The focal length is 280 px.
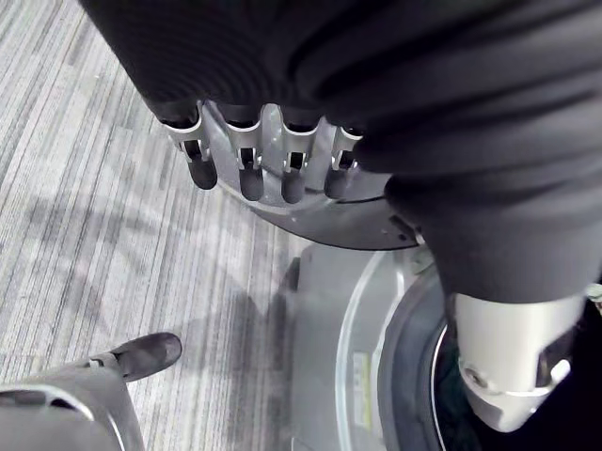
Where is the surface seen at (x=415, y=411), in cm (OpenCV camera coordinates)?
(11.0, 18.2, 29.2)

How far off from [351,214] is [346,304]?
0.234 meters

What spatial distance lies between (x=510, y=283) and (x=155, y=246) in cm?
62.0

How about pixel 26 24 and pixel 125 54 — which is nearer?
pixel 125 54

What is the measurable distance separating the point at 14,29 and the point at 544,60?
991 millimetres

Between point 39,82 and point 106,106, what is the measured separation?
13.5cm

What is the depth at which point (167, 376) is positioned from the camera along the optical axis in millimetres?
524

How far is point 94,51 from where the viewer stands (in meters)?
0.660

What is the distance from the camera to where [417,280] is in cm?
32.7

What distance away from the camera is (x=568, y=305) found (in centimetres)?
8.4

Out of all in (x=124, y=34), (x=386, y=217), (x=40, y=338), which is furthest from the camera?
(x=40, y=338)

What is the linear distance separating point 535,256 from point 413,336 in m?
0.269

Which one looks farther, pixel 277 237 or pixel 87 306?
pixel 277 237

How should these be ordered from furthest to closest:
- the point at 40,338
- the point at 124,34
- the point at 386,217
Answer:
1. the point at 40,338
2. the point at 386,217
3. the point at 124,34

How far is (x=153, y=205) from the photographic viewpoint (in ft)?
1.967

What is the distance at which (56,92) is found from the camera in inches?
23.60

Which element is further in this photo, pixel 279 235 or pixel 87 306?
pixel 279 235

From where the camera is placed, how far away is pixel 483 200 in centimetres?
6.3

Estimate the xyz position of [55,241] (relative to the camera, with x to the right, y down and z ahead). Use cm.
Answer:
(-46.1, 1.3, 51.7)

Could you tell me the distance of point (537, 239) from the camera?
64mm

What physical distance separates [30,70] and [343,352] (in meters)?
0.840

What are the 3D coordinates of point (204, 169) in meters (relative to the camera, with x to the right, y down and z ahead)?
(-0.056, -0.035, 0.154)

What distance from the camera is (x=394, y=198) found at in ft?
0.269
